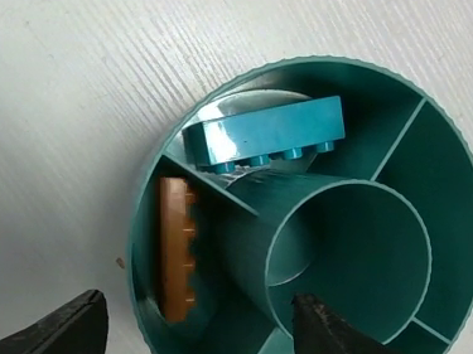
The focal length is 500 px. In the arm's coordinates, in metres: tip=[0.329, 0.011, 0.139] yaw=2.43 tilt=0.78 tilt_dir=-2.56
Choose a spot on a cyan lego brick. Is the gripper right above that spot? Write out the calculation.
Cyan lego brick: pixel (252, 139)
Spot straight below the gripper: (166, 267)
Error right in the image ≈ 0.037 m
Error up in the image ≈ 0.053 m
Image right, in the arm's axes = (cos(yaw), sin(yaw)) = (cos(2.43), sin(2.43)) = (-0.757, 0.653)
Image up, in the arm's axes = (-sin(yaw), cos(yaw)) = (-0.653, -0.757)
Move = error right · image right + error up · image up = 0.037 · (-0.757, 0.653) + 0.053 · (-0.653, -0.757) = (-0.063, -0.016) m
Target = tip + move = (0.329, 0.011) + (-0.063, -0.016) = (0.266, -0.005) m
Distance to move = √((-0.063)² + (-0.016)²) = 0.065 m
Lined up (within 0.02 m)? 0.065 ≥ 0.02, so no
